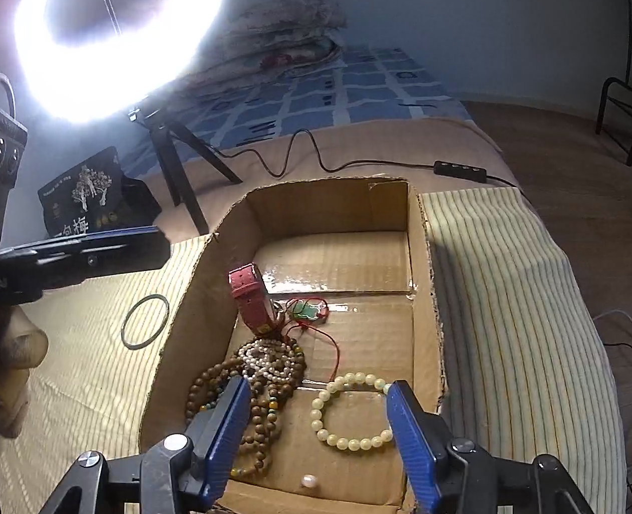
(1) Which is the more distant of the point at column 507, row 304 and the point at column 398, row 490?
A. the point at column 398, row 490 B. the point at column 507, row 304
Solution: B
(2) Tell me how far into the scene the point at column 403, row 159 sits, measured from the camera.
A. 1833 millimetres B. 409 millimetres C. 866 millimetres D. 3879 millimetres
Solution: B
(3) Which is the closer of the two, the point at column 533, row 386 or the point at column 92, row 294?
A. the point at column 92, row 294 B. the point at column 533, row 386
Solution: B
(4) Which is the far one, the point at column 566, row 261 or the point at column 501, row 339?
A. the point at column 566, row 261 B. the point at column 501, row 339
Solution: A
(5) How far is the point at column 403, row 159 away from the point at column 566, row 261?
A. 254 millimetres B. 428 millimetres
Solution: A
